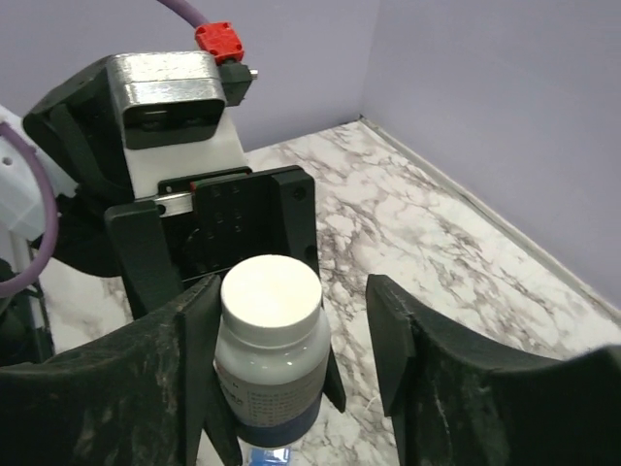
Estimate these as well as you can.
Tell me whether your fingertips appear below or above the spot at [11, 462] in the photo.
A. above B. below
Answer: A
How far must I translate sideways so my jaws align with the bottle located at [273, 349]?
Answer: 0.3 in left
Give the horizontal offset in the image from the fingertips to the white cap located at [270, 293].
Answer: 0.4 in left
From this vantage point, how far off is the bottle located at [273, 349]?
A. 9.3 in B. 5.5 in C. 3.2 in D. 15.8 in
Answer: B
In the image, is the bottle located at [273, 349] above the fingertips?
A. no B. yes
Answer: A
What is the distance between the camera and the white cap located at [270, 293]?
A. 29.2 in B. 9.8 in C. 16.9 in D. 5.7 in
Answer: D
